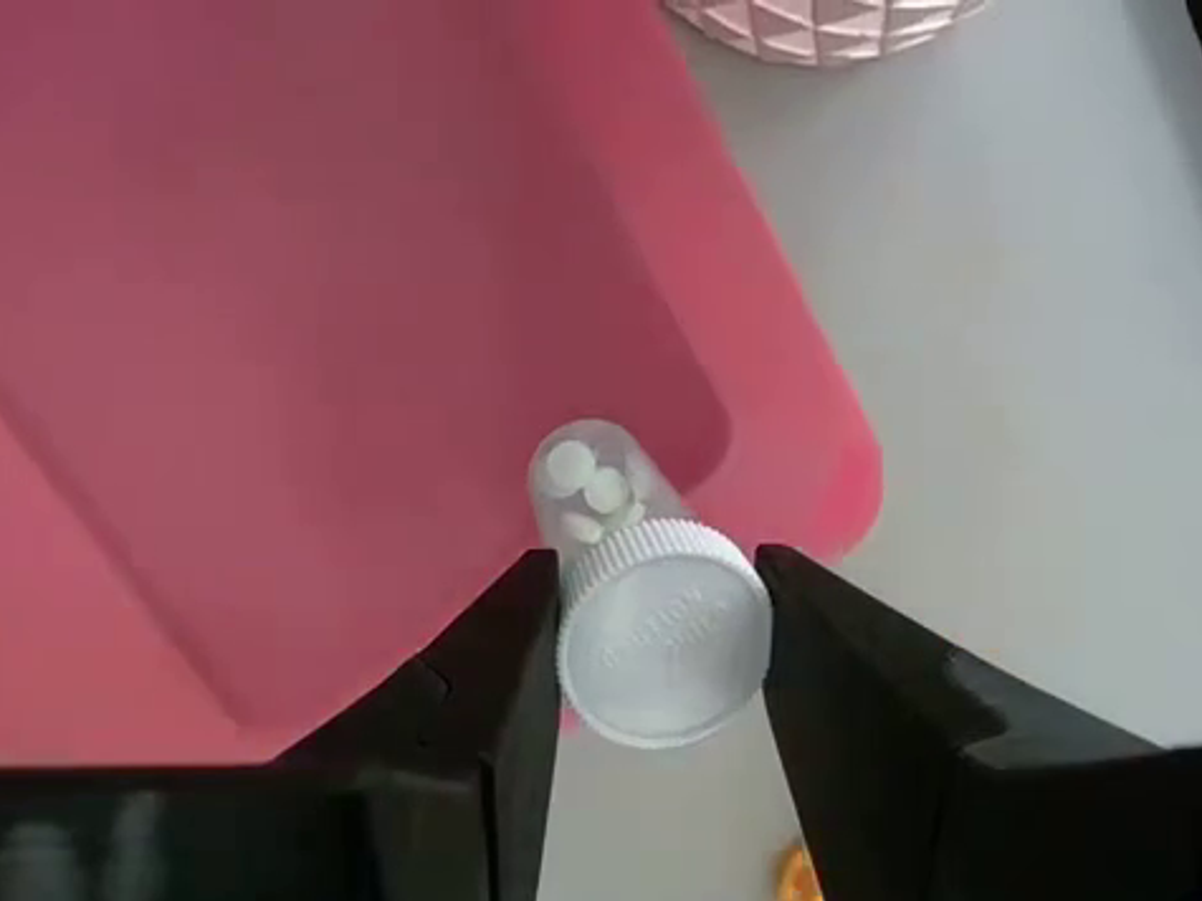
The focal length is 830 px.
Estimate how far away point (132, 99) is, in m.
0.210
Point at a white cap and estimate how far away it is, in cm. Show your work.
Pixel: (669, 616)
Edge pixels: (664, 520), (664, 745)
Span in pixels = 745 - 520 = 225 px
Physical span: about 2.8 cm
Distance = focal length * physical span / span in pixels = 830 * 2.8 / 225 = 10.3 cm
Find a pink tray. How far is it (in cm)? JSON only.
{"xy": [236, 251], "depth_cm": 21.9}
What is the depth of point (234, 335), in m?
0.222
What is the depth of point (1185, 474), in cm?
27.2
